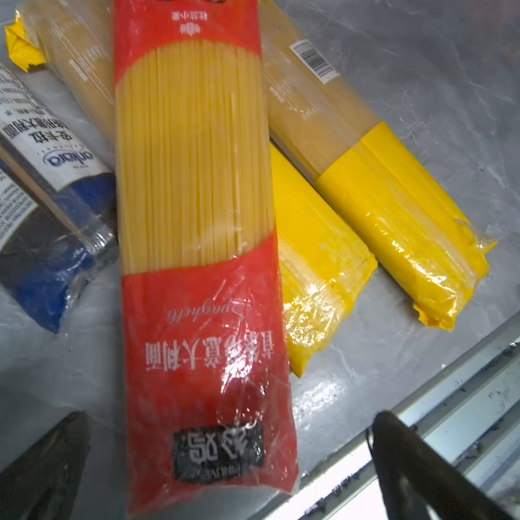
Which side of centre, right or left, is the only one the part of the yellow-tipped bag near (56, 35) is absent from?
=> right
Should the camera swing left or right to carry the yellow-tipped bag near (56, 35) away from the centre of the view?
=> right
